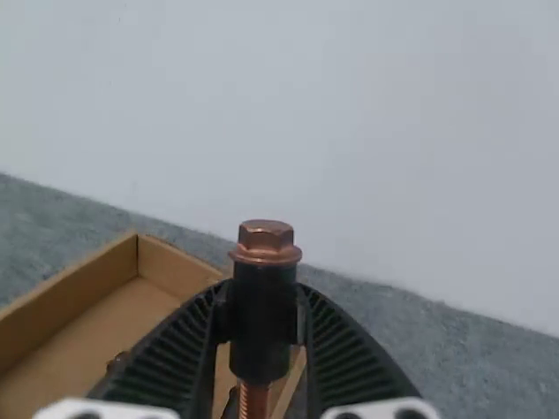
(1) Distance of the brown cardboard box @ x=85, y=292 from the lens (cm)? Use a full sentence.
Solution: The distance between the lens and the brown cardboard box @ x=85, y=292 is 27.4 centimetres.
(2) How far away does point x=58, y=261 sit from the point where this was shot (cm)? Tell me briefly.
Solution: By my estimate, point x=58, y=261 is 31.4 centimetres from the camera.
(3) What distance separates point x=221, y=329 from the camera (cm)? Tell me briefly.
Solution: The depth at point x=221, y=329 is 11.3 centimetres.
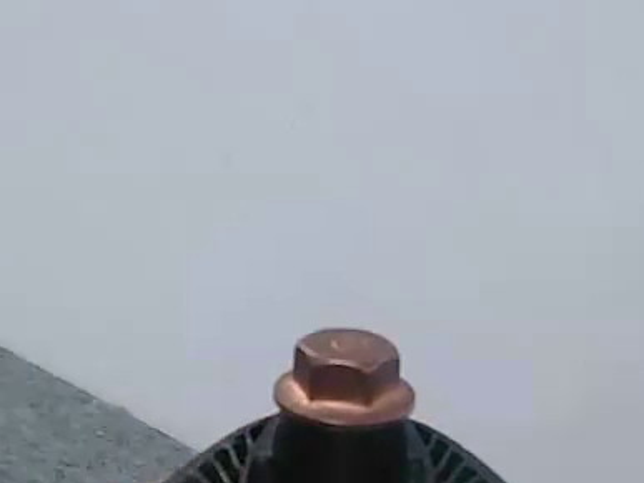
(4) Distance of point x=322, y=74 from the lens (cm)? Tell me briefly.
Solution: The distance between the lens and point x=322, y=74 is 37.8 centimetres.
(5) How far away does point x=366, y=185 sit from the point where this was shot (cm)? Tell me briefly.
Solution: By my estimate, point x=366, y=185 is 37.5 centimetres from the camera.
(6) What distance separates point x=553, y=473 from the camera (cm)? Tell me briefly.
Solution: The depth at point x=553, y=473 is 36.2 centimetres.
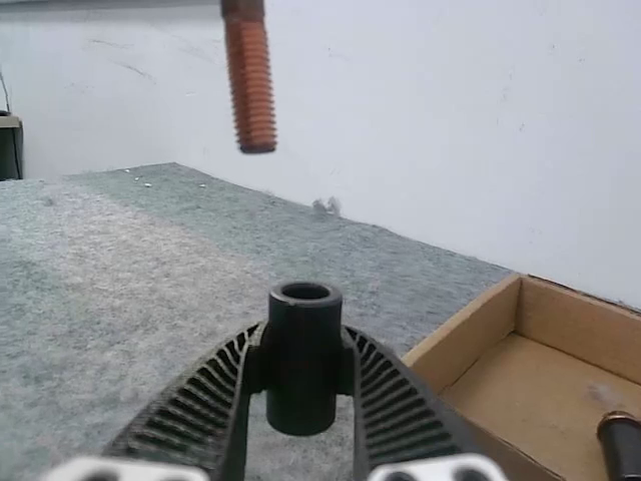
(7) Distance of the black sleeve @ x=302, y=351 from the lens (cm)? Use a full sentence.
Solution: The distance between the lens and the black sleeve @ x=302, y=351 is 11.2 centimetres.
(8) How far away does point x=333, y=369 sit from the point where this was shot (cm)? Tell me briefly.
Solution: By my estimate, point x=333, y=369 is 11.6 centimetres from the camera.
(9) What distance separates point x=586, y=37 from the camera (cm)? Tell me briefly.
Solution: The depth at point x=586, y=37 is 34.3 centimetres.
